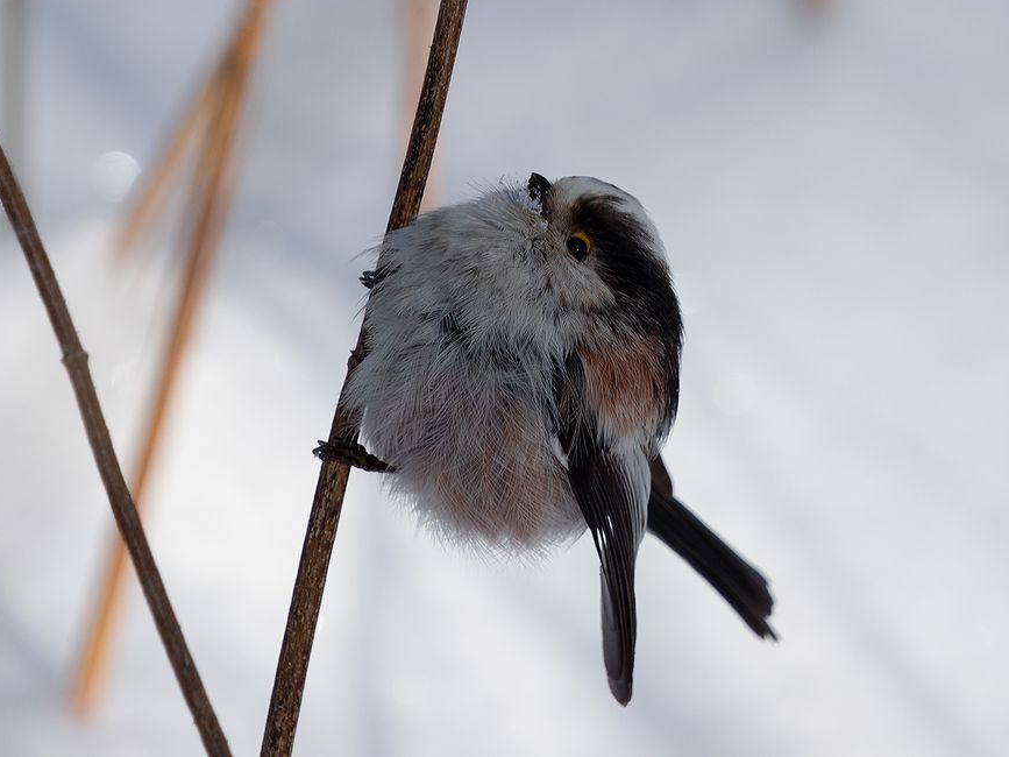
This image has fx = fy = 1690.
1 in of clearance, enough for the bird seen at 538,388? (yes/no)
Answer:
No
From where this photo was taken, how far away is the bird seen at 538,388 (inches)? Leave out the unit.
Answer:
11
